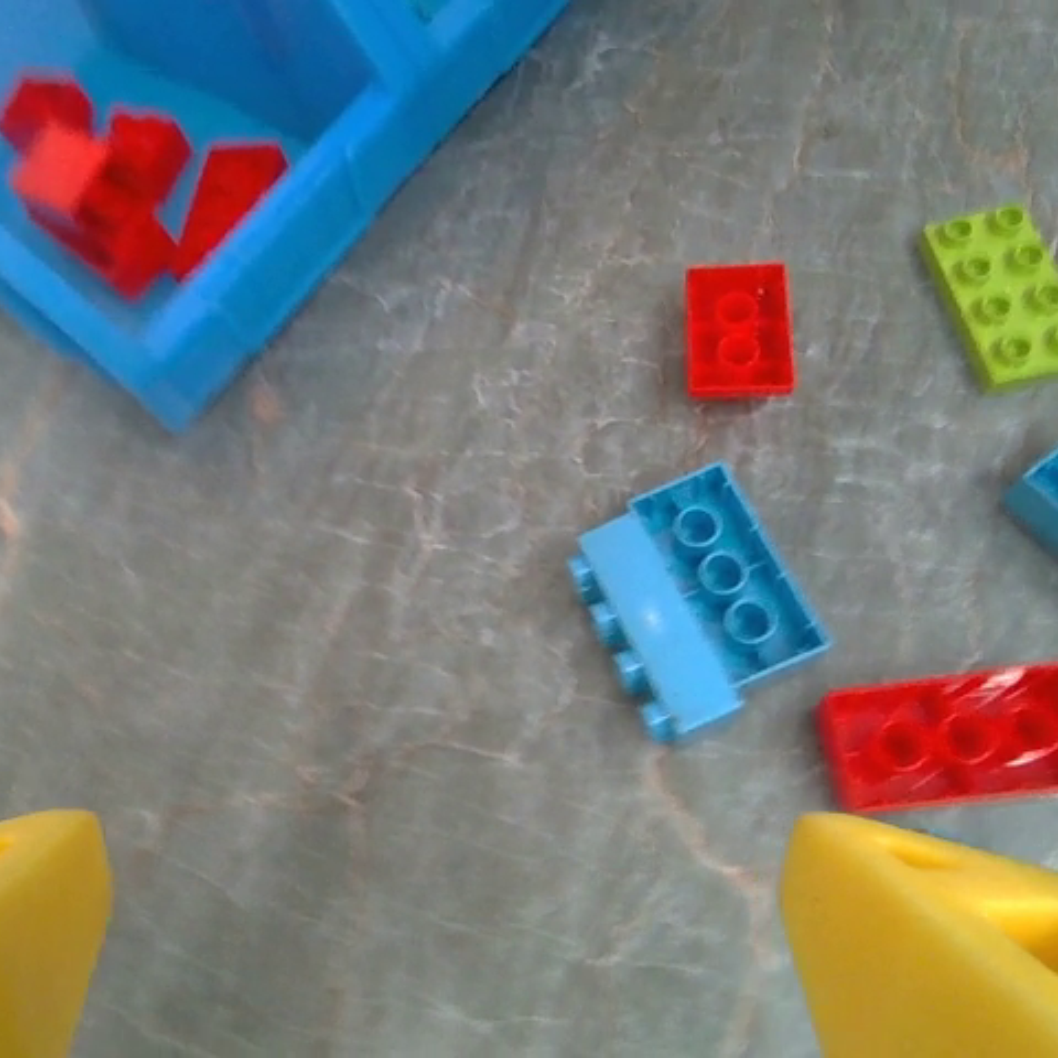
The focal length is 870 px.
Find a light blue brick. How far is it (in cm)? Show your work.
Position in the image: (699, 600)
Edge pixels: (611, 649), (775, 550)
Size in pixels = sqrt((775 - 611)^2 + (649 - 550)^2) = 192 px
Real size: about 5.6 cm
Distance = focal length * real size / size in pixels = 870 * 5.6 / 192 = 25.4 cm
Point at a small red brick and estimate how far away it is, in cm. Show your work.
Position in the image: (739, 329)
Edge pixels: (687, 334), (791, 330)
Size in pixels = sqrt((791 - 687)^2 + (334 - 330)^2) = 104 px
Real size: about 3.2 cm
Distance = focal length * real size / size in pixels = 870 * 3.2 / 104 = 26.8 cm
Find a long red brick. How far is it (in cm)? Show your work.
Position in the image: (970, 732)
Edge pixels: (961, 674), (977, 801)
Size in pixels = sqrt((977 - 961)^2 + (801 - 674)^2) = 128 px
Real size: about 3.2 cm
Distance = focal length * real size / size in pixels = 870 * 3.2 / 128 = 21.8 cm
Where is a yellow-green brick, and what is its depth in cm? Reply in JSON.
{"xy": [1010, 294], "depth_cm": 27.8}
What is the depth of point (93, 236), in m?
0.335
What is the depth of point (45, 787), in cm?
29.7
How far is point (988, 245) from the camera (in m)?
0.286
